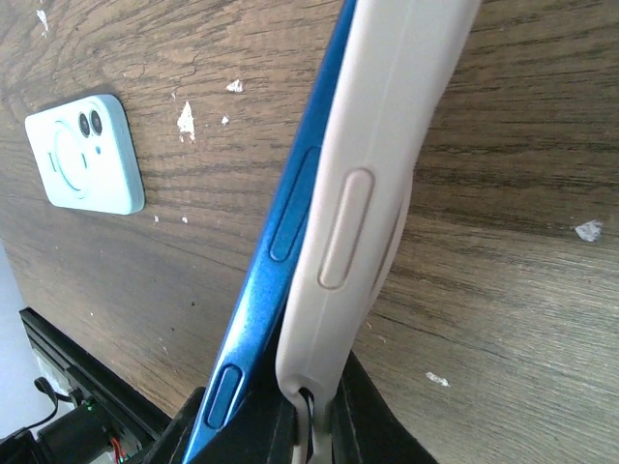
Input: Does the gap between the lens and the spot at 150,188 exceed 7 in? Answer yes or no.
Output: yes
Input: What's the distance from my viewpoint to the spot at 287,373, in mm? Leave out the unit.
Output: 63
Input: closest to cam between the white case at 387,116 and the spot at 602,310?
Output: white case at 387,116
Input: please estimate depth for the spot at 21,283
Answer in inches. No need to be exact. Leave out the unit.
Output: 22
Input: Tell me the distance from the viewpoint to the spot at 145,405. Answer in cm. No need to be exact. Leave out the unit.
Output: 38
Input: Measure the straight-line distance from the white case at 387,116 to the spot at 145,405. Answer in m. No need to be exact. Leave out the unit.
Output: 0.42
